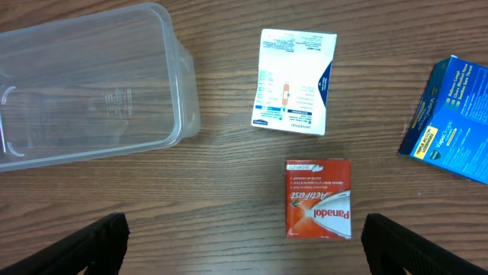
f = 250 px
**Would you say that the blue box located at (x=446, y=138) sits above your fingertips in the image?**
Yes.

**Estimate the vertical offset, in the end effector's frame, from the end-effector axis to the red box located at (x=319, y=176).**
Down 0.08 m.

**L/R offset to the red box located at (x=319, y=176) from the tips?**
Right 0.08 m.

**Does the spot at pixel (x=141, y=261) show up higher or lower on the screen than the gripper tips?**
Lower.

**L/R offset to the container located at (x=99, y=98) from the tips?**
Left 0.20 m.

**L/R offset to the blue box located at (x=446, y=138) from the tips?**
Right 0.21 m.

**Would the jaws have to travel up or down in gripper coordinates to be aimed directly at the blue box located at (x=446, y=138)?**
Down.

